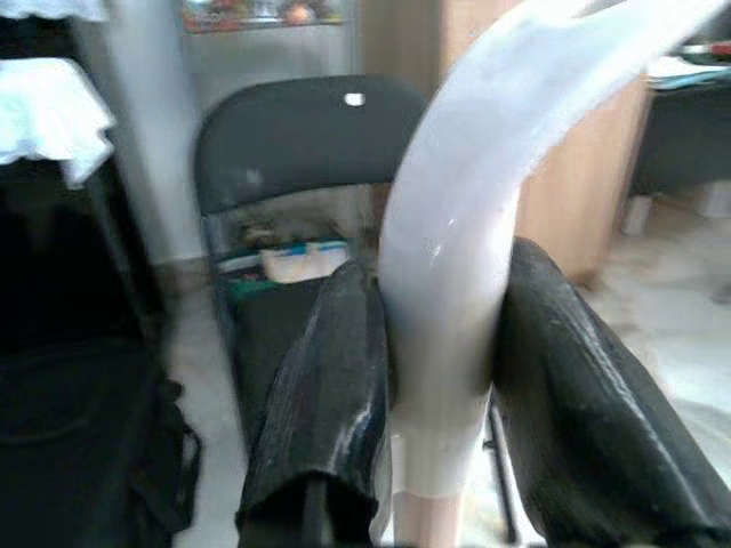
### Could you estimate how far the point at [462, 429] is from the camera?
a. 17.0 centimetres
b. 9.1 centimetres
b

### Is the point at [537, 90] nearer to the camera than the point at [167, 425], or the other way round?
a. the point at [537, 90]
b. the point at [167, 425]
a

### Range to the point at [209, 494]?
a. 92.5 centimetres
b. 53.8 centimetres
a

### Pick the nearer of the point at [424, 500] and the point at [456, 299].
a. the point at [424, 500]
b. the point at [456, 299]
b

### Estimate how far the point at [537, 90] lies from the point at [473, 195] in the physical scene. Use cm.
1.6 centimetres

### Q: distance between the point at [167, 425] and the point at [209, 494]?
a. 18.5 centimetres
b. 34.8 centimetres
a

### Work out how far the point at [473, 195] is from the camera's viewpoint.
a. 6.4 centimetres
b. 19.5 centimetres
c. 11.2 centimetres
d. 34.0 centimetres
a

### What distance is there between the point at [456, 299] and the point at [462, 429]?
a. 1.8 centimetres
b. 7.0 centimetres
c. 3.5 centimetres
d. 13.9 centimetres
c

